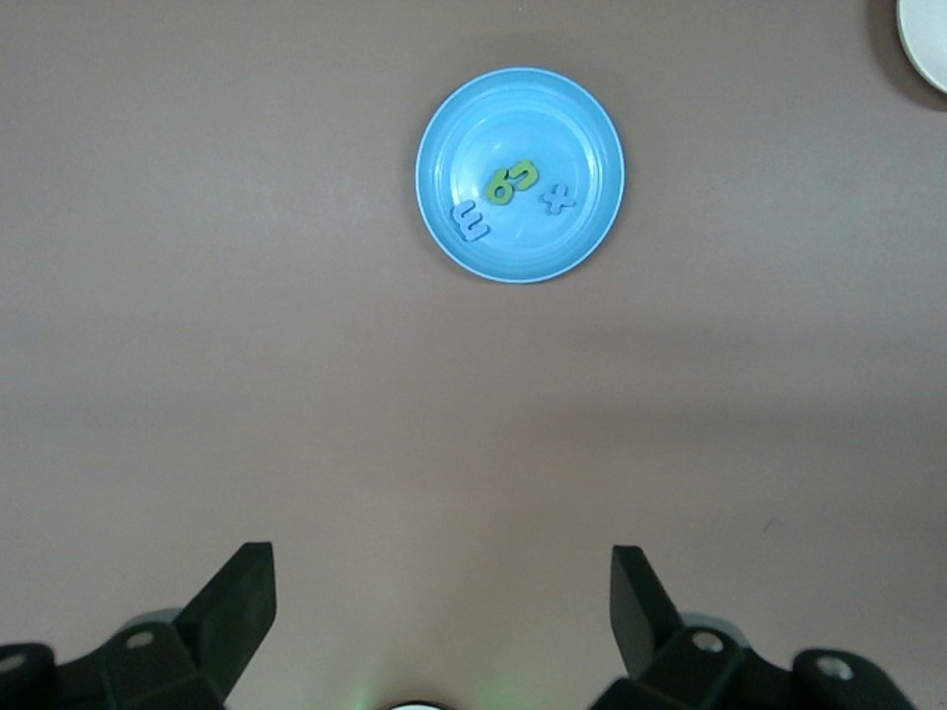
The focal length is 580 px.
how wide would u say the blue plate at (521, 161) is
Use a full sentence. The width of the blue plate at (521, 161) is 19.9 cm.
